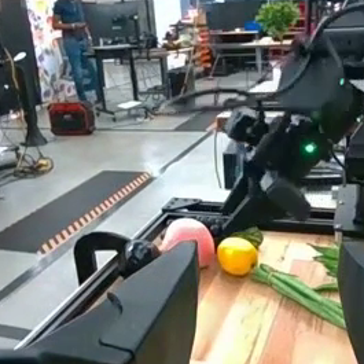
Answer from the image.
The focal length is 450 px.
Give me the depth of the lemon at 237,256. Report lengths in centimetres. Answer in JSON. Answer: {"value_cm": 62.5}
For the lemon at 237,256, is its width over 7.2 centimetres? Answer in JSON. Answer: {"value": false}
